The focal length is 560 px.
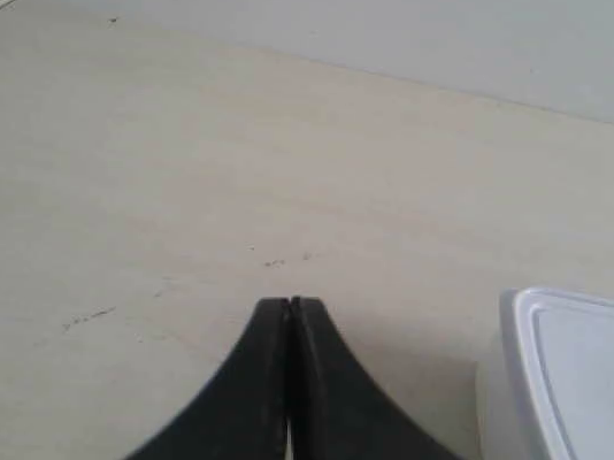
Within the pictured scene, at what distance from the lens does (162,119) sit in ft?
1.65

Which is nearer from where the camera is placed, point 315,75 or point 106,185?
point 106,185

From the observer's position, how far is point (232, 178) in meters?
0.45

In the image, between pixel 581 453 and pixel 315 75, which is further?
pixel 315 75

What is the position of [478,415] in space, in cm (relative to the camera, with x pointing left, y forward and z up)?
(-9.5, 32.8, -10.2)

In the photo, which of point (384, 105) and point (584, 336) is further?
point (384, 105)

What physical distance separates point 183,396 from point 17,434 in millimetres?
77

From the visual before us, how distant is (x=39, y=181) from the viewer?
0.41m

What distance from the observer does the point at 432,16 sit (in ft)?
2.00

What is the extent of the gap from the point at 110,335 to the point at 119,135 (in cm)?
20.9

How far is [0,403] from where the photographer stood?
279mm

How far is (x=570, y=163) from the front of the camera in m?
0.57

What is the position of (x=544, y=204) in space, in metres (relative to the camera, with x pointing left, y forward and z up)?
(-0.209, 0.510, 0.023)

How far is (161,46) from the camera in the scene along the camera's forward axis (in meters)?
0.61

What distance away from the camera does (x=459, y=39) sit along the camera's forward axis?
0.62m

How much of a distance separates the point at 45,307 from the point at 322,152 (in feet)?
0.89

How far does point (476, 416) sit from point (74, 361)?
22.0cm

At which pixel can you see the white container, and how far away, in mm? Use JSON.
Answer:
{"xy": [578, 388], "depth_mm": 275}
